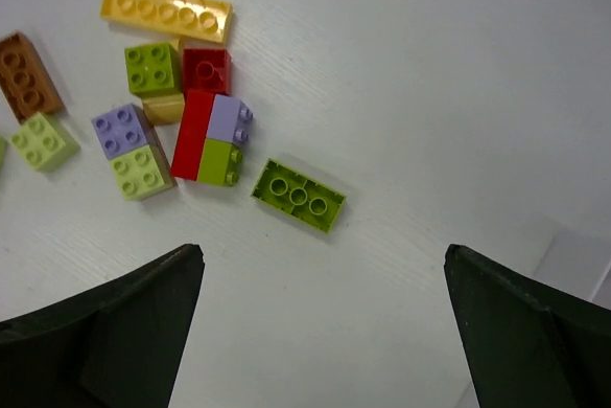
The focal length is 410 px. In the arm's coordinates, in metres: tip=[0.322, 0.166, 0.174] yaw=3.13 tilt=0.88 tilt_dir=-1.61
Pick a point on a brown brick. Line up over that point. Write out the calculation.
Brown brick: pixel (19, 71)
Where the gripper would land: (318, 228)
Error right in the image: about -0.222 m
Error up in the image: about 0.118 m
Image right, in the arm's axes = (cos(yaw), sin(yaw)) = (cos(3.13), sin(3.13)) = (-1.000, 0.012)
Image up, in the arm's axes = (-sin(yaw), cos(yaw)) = (-0.012, -1.000)
Move = error right * image right + error up * image up = -0.222 * (-1.000, 0.012) + 0.118 * (-0.012, -1.000) = (0.221, -0.121) m
Target = tip + move = (0.322, 0.166) + (0.221, -0.121) = (0.543, 0.045) m
Length of the move = sqrt(0.221^2 + (-0.121)^2) = 0.252 m
Lined up to begin with (within 0.02 m)? 0.252 >= 0.02, so no
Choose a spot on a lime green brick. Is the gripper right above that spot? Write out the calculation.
Lime green brick: pixel (43, 141)
Where the gripper would land: (318, 228)
Error right in the image: about -0.199 m
Error up in the image: about 0.065 m
Image right, in the arm's axes = (cos(yaw), sin(yaw)) = (cos(3.13), sin(3.13)) = (-1.000, 0.012)
Image up, in the arm's axes = (-sin(yaw), cos(yaw)) = (-0.012, -1.000)
Move = error right * image right + error up * image up = -0.199 * (-1.000, 0.012) + 0.065 * (-0.012, -1.000) = (0.198, -0.067) m
Target = tip + move = (0.322, 0.166) + (0.198, -0.067) = (0.520, 0.099) m
Length of the move = sqrt(0.198^2 + (-0.067)^2) = 0.209 m
Lined up (within 0.02 m)? 0.209 >= 0.02, so no
